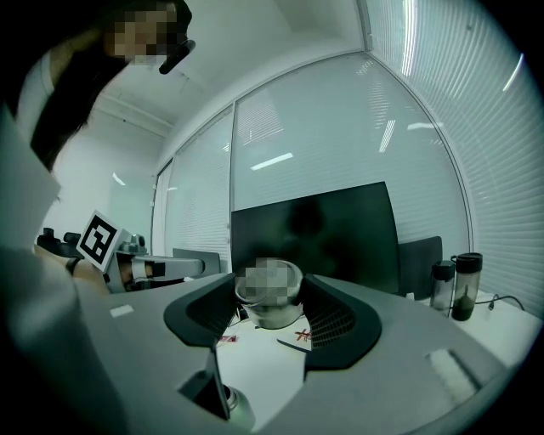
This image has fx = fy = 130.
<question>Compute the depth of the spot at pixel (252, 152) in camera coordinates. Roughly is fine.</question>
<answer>31 inches</answer>
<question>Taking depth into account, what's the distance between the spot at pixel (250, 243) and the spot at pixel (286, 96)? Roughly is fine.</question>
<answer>39 inches</answer>
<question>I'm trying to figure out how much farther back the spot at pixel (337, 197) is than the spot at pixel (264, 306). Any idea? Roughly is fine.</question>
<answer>12 inches</answer>
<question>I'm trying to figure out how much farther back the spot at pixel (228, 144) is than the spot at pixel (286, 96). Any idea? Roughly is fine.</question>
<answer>8 inches</answer>
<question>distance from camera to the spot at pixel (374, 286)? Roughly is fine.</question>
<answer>11 inches</answer>
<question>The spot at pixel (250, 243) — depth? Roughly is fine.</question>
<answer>20 inches</answer>
